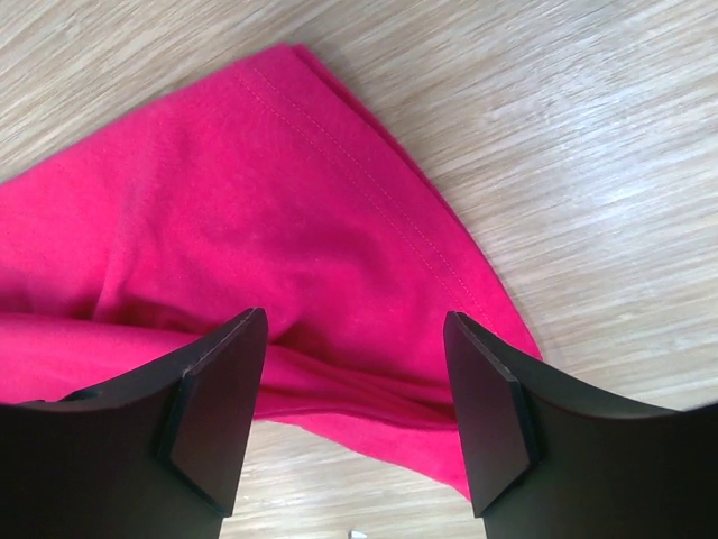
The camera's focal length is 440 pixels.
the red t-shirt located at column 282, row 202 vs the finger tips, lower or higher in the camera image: higher
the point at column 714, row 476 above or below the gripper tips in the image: below
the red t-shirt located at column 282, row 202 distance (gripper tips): 6.3 cm
